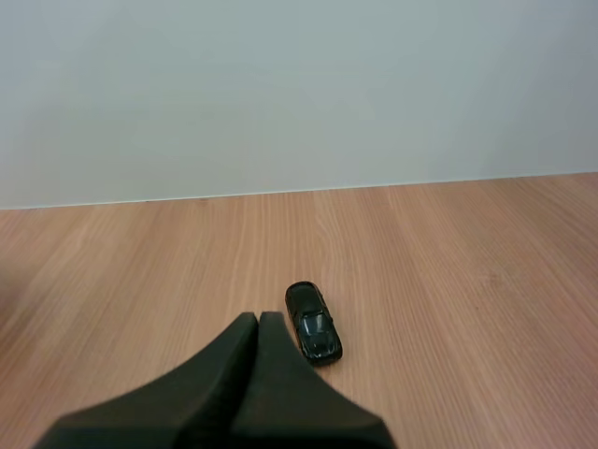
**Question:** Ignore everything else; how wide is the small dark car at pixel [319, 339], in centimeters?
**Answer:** Something like 2.8 centimeters.

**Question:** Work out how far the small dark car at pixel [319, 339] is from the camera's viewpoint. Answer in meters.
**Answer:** The camera is 0.244 meters from the small dark car at pixel [319, 339].

